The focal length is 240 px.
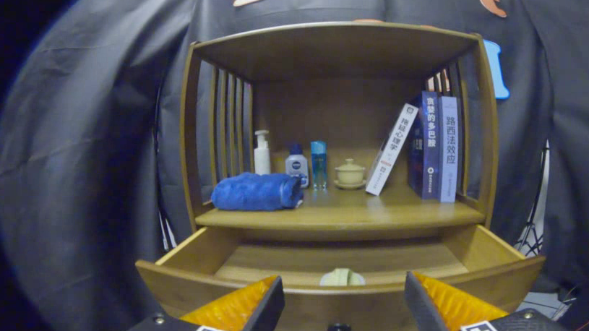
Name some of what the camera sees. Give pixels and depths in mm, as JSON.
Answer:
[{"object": "pulled-out drawer", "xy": [340, 305], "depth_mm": 177}]

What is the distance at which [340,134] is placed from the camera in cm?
70.8

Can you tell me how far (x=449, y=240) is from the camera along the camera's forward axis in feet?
1.352

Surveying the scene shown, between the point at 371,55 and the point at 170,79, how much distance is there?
0.703 m

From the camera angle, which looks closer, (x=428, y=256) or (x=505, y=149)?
(x=428, y=256)

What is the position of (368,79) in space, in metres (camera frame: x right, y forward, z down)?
(0.218, 0.675, -0.315)

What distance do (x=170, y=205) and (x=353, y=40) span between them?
816 millimetres

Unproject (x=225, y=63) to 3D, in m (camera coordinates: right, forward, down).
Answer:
(-0.181, 0.511, -0.282)

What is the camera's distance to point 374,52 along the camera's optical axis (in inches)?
18.07

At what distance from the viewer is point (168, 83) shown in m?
0.744

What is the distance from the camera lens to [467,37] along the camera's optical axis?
0.292 m

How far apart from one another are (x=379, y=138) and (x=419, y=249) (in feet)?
1.316

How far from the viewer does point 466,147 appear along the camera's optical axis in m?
0.394

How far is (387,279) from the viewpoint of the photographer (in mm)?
340

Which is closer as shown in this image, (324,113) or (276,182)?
(276,182)

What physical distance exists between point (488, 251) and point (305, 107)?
65.1cm

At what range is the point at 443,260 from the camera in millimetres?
367

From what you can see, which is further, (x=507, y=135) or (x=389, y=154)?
(x=507, y=135)
